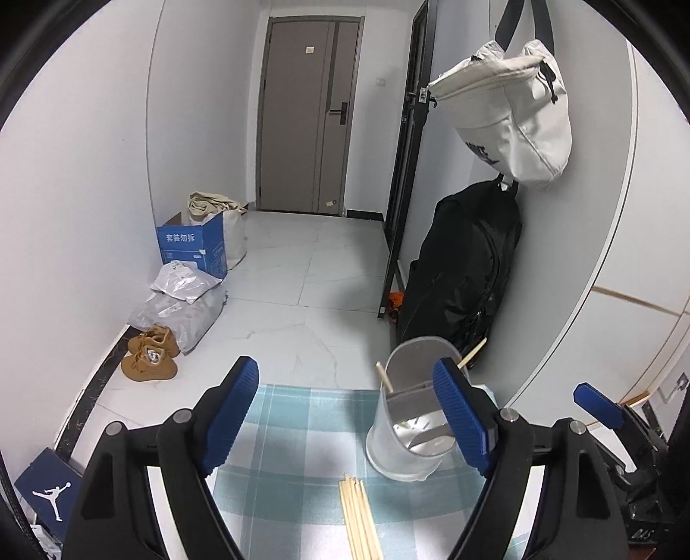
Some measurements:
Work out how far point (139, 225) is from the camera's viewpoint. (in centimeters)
It's roughly 89.6 cm from the lens.
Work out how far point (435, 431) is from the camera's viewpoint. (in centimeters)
It's roughly 26.0 cm from the lens.
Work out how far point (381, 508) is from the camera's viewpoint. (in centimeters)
It's roughly 25.7 cm from the lens.
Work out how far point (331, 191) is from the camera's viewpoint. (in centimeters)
It's roughly 234.4 cm from the lens.
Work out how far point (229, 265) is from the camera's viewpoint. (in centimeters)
It's roughly 146.5 cm from the lens.
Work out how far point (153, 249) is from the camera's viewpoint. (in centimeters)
It's roughly 103.0 cm from the lens.
